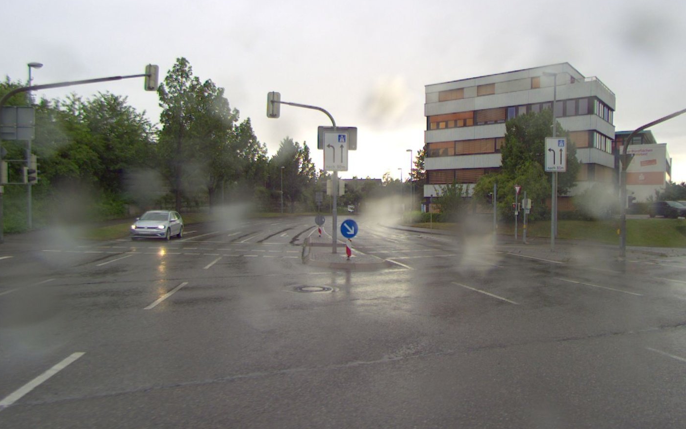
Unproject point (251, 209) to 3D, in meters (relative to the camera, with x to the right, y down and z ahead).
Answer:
(-12.95, -0.74, 68.40)

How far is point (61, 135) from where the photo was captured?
33.7 meters

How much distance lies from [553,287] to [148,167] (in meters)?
33.2

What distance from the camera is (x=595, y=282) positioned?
11445 mm

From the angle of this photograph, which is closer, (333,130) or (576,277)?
(576,277)

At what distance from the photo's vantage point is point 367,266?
15121 mm

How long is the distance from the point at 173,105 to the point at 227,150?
23.0ft

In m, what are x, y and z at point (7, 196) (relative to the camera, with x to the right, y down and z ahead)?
(-18.61, -0.96, 26.54)

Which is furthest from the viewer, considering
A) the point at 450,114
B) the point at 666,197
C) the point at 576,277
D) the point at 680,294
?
the point at 666,197

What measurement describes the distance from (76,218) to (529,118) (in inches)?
1477

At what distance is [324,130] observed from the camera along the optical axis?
1915cm

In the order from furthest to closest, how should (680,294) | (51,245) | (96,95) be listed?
(96,95) > (51,245) > (680,294)

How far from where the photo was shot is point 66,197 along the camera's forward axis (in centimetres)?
3122

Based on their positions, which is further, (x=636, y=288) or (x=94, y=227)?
(x=94, y=227)

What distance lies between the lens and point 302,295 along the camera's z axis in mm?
14957

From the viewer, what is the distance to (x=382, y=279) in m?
15.1

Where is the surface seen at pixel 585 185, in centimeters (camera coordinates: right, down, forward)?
(2256, -262, 4530)

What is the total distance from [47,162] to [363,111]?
2249 centimetres

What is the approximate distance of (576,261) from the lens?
72.4 ft

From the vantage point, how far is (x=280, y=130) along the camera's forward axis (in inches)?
747

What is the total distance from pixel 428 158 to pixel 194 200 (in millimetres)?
28038

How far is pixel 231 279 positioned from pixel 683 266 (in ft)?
50.0

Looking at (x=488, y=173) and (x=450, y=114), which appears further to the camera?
(x=450, y=114)
